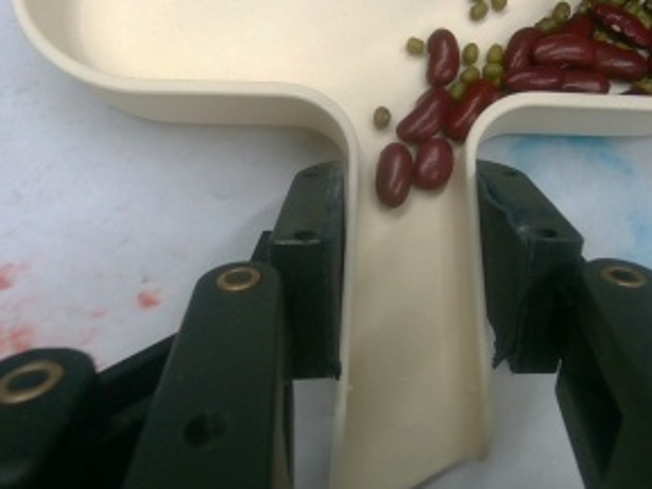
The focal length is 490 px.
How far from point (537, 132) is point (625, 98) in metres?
0.021

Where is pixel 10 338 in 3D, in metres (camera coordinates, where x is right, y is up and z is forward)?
(-0.067, -0.020, 0.113)

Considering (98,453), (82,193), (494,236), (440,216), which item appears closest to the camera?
(98,453)

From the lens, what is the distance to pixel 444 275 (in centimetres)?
9.7

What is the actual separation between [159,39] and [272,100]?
1.64 inches

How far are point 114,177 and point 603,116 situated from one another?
11.0 cm

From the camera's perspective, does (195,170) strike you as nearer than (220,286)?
No

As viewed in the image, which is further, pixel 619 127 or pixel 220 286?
pixel 619 127

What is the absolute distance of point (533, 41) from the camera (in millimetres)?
104

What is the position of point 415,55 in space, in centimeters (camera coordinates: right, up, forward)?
(2.1, 4.4, 11.2)

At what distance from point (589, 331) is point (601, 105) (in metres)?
0.053

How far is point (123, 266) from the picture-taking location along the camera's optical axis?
0.115 m

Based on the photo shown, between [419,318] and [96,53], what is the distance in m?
0.094

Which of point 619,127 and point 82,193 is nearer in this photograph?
point 619,127

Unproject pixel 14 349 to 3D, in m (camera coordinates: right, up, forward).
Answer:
(-0.066, -0.022, 0.112)

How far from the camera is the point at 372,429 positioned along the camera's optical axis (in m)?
0.092

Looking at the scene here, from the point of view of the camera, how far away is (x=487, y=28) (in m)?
0.113

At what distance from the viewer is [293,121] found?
10.5 centimetres

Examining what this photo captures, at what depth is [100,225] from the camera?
0.118 metres

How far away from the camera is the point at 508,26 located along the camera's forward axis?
0.371 feet

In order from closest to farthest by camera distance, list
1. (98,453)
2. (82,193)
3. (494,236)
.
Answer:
(98,453), (494,236), (82,193)

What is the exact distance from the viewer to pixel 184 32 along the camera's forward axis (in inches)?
4.63

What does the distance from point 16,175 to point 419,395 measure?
0.344 feet
